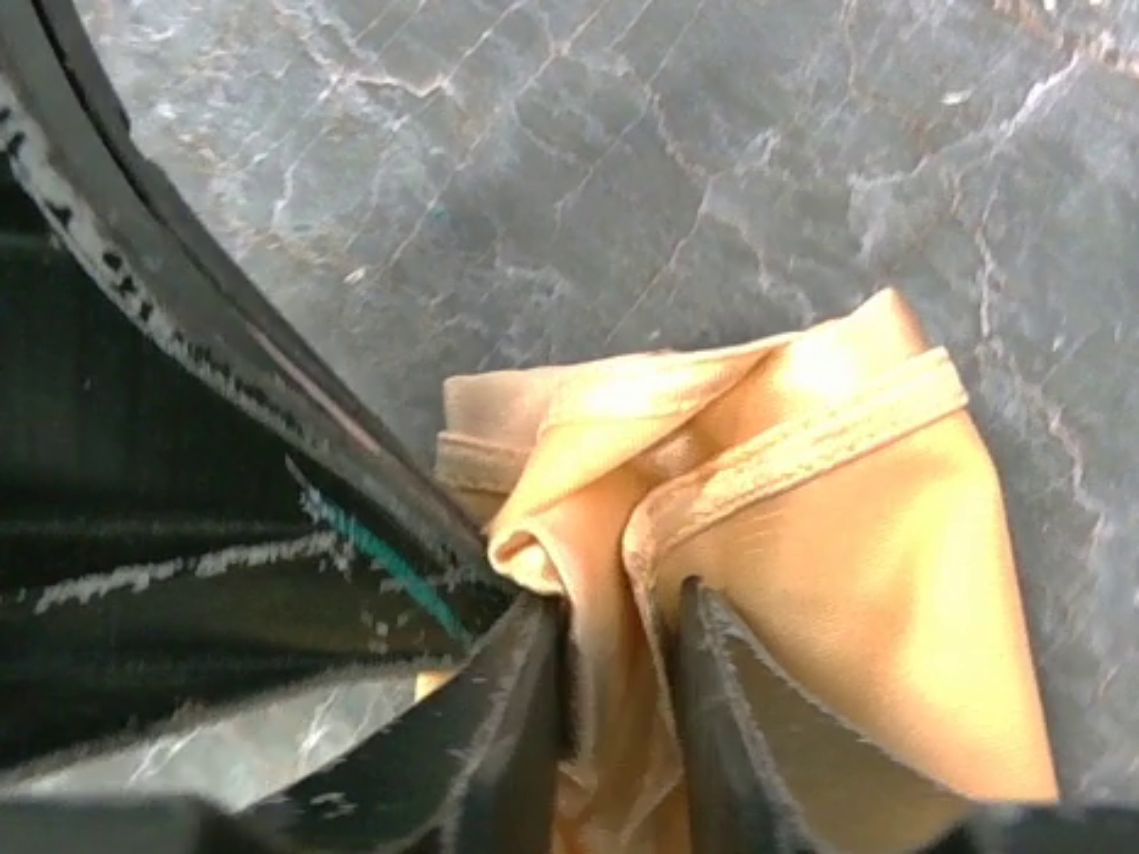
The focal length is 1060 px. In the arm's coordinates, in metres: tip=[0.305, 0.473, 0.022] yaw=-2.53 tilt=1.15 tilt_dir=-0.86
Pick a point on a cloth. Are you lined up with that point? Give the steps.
Cloth: pixel (769, 469)
Going straight down, the gripper lands at: (620, 610)
Error right in the picture ≈ 0.022 m
Error up in the picture ≈ 0.018 m
Picture right, in the arm's axes = (cos(yaw), sin(yaw)) = (cos(-2.53), sin(-2.53)) = (-0.819, -0.574)
Picture up, in the arm's axes = (-sin(yaw), cos(yaw)) = (0.574, -0.819)
Move = error right · picture right + error up · picture up = 0.022 · (-0.819, -0.574) + 0.018 · (0.574, -0.819) = (-0.008, -0.027) m
Goal = tip + move = (0.305, 0.473) + (-0.008, -0.027) = (0.297, 0.446) m
Distance to move = √((-0.008)² + (-0.027)²) = 0.028 m
Lined up (within 0.02 m)? 0.028 ≥ 0.02, so no
